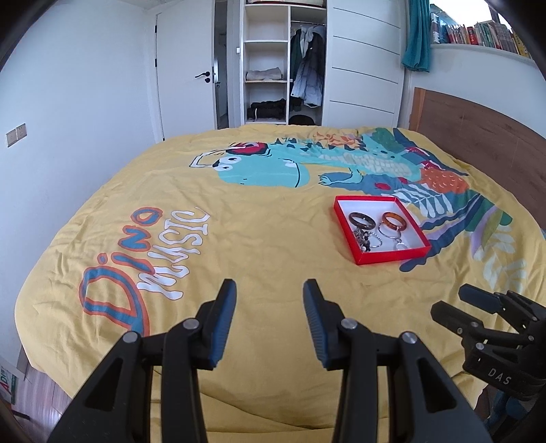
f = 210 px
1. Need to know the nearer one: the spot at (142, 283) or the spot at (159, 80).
The spot at (142, 283)
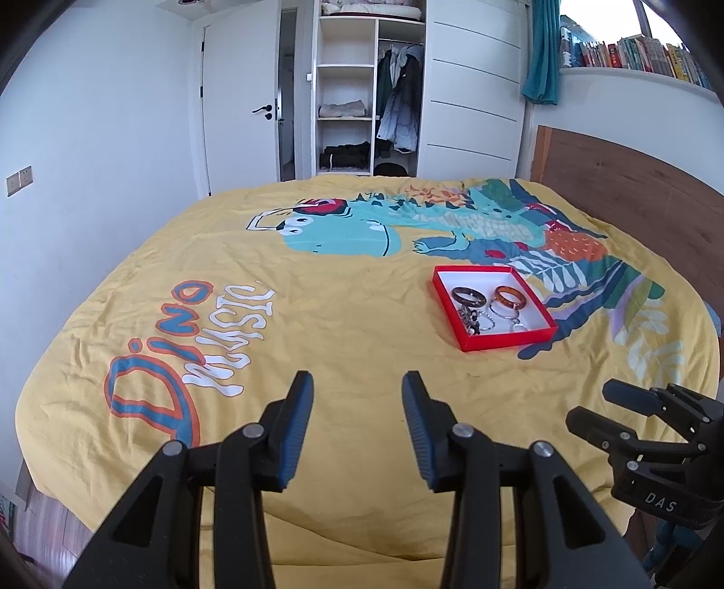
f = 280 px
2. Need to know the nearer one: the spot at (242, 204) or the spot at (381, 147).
The spot at (242, 204)
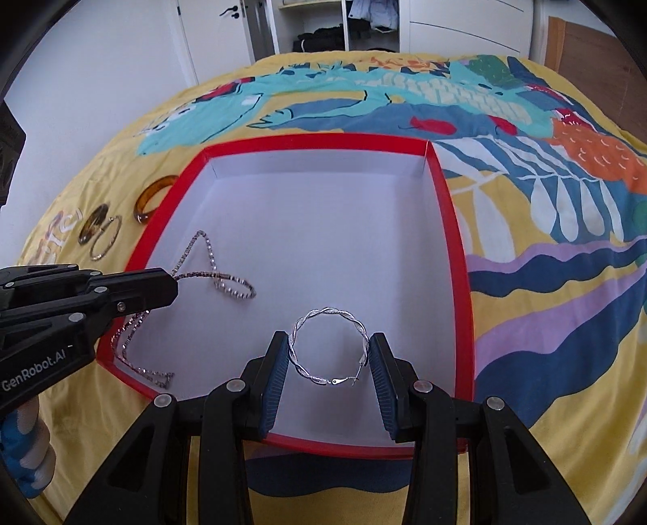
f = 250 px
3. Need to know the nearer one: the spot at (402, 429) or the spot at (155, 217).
The spot at (402, 429)
